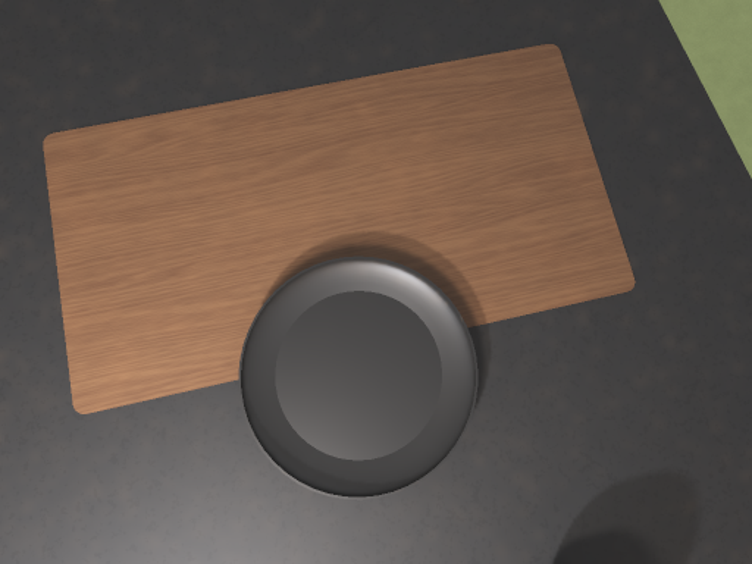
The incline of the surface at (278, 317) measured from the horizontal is 22°.
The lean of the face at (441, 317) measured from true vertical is 66°.
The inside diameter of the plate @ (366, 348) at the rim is 20 cm.
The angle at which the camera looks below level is 79°.
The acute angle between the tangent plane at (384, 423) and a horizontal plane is 0°.
